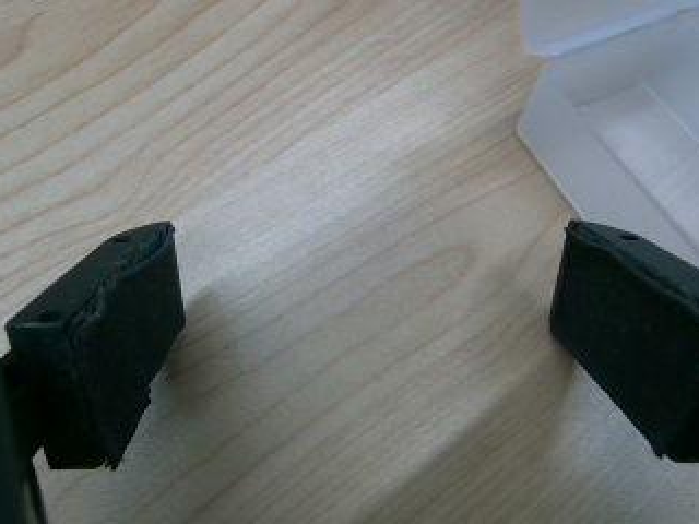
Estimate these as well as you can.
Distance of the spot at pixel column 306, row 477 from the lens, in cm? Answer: 8.8cm.
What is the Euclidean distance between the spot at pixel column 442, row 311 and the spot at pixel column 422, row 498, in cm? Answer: 3.7cm.
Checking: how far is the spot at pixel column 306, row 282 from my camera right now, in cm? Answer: 10.4cm.
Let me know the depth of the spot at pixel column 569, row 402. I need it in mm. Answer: 96mm.
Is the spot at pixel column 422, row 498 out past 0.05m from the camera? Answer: Yes.
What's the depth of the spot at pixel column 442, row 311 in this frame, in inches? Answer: 4.0in.
